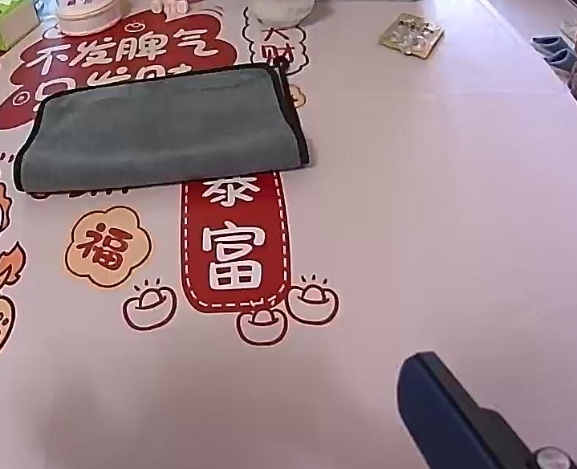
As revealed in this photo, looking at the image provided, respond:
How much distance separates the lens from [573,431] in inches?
12.84

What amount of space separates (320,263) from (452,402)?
0.325 m

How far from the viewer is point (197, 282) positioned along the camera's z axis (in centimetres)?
40.5

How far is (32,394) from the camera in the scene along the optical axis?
1.094 feet

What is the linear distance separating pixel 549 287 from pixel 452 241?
0.106 m

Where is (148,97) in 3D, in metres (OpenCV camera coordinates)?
(-0.162, -0.163, 0.548)

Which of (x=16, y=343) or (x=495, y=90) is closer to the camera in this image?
(x=16, y=343)

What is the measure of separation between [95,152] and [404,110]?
1.151ft

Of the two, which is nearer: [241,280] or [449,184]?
[241,280]

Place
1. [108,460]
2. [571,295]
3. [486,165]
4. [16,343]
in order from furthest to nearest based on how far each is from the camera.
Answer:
1. [486,165]
2. [571,295]
3. [16,343]
4. [108,460]

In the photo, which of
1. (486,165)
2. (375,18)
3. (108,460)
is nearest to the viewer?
(108,460)

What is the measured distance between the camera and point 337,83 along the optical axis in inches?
22.92

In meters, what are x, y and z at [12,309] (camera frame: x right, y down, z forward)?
(-0.238, 0.069, 0.377)

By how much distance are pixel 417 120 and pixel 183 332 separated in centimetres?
35.3

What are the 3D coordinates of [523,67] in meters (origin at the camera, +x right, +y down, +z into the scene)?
(0.354, -0.233, 0.630)

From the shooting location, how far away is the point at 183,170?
0.468 m

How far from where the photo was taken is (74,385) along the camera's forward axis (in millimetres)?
342

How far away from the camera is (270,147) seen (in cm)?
47.4

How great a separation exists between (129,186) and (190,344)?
185 mm

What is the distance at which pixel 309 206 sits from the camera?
46.0cm

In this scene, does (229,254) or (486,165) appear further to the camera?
(486,165)

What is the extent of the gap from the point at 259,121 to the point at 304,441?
0.321 m

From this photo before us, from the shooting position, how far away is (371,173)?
48.9cm
